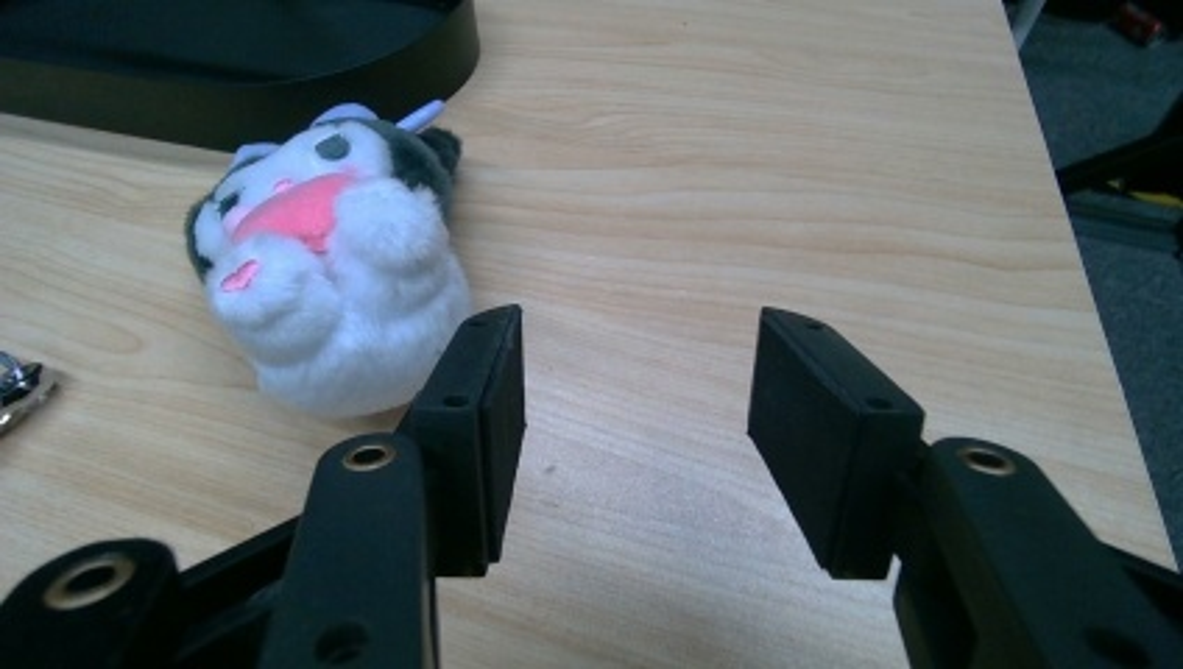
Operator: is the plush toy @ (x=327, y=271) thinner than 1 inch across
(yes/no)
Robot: No
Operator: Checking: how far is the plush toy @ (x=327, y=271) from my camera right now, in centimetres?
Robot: It's about 12.3 centimetres away.
